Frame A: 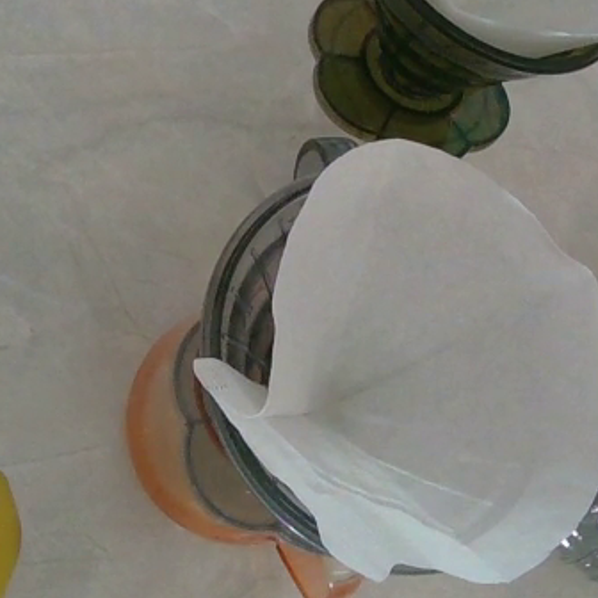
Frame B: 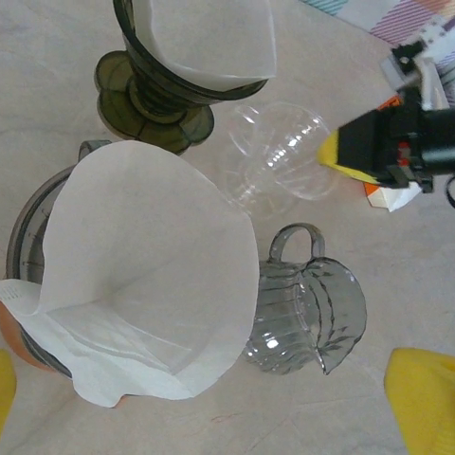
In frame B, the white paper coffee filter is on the left.
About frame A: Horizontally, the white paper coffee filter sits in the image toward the right.
